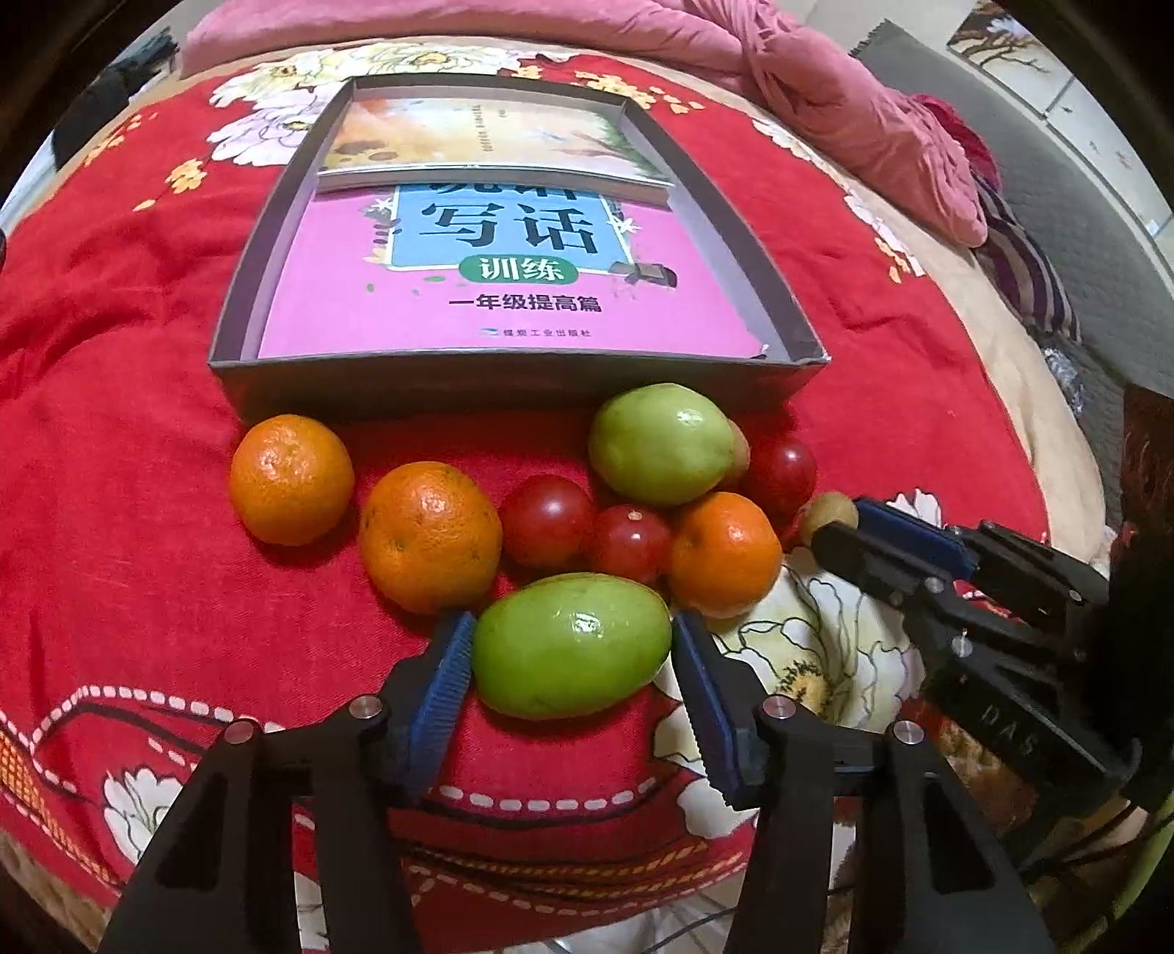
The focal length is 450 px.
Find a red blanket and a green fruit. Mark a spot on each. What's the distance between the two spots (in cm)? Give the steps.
Red blanket: at (532, 800), depth ≈ 11.1 cm
Green fruit: at (569, 643), depth ≈ 10.1 cm
Gap in the image plane ≈ 5.6 cm
Depth gap = 11.1 - 10.1 = 1.0 cm
Distance = √(gap in the image plane² + depth gap²) = √(5.6² + 1.0²) = 5.7 cm
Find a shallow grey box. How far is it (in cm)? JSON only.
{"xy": [373, 382], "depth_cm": 11.8}
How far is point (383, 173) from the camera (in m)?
0.17
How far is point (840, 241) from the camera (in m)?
0.28
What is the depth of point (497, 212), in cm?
18.7
